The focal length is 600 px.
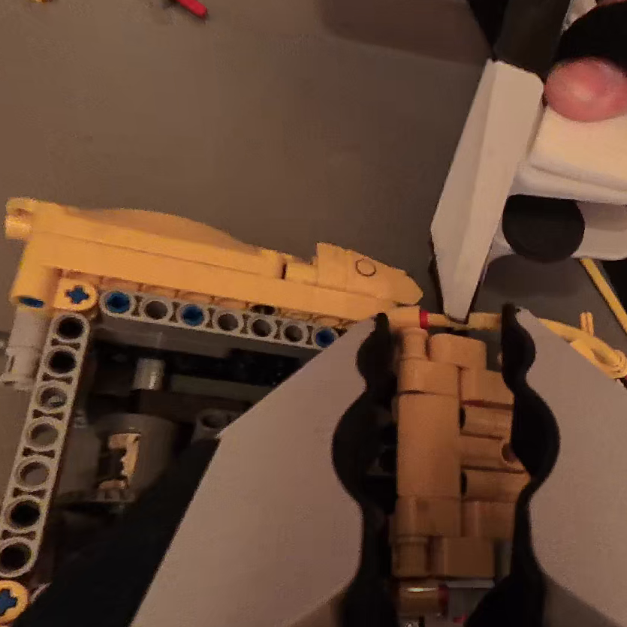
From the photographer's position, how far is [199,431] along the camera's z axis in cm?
15.5

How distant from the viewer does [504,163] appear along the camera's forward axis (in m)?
0.146

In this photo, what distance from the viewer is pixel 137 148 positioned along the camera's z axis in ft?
0.755

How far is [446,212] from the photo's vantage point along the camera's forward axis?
0.153 meters

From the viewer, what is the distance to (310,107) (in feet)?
0.848

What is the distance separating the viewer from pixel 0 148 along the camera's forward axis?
0.716 feet

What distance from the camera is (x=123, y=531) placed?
84 millimetres

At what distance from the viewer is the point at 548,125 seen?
0.494 feet

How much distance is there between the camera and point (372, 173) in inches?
9.93
